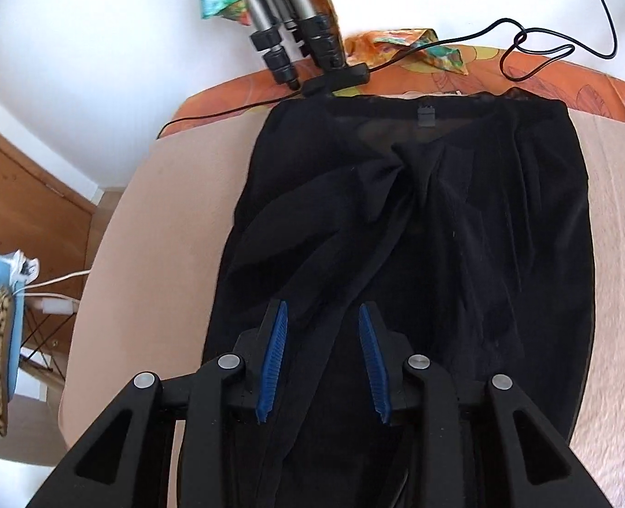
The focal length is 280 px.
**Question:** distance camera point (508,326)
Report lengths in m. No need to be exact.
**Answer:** About 0.11 meters.

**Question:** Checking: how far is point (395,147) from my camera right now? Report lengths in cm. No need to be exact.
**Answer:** About 16 centimeters.

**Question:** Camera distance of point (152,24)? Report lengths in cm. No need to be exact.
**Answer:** About 25 centimeters.

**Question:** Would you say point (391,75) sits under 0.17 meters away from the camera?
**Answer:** No.

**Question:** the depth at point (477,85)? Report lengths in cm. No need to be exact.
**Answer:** About 18 centimeters.

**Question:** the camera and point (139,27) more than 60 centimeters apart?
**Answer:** No.

